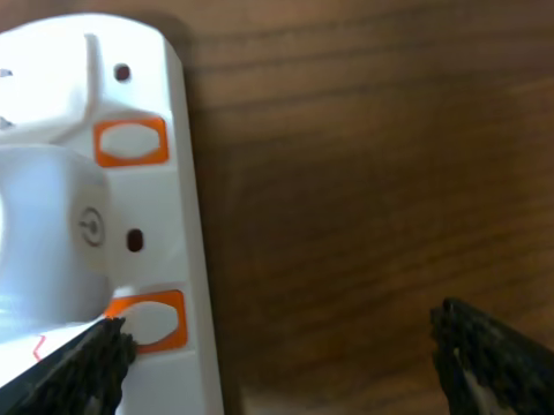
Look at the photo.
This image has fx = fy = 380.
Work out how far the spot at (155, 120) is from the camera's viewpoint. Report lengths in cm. 11.7cm
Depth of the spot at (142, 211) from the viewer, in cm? 10.9cm
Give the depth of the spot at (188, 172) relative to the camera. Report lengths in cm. 12.4cm
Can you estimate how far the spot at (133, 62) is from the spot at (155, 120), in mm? 22mm
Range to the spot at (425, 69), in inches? 5.2in
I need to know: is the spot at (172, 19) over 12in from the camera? no
